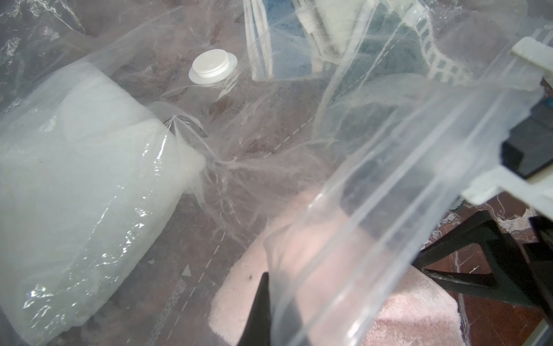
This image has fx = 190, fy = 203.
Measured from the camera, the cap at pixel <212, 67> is 24.3 centimetres away.
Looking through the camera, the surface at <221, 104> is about 24.0 centimetres away.
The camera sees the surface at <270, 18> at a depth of 24.2 centimetres.
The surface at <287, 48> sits 23.5 centimetres from the camera.
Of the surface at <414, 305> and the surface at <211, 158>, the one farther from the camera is the surface at <211, 158>.
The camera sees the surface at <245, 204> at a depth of 21.6 centimetres.
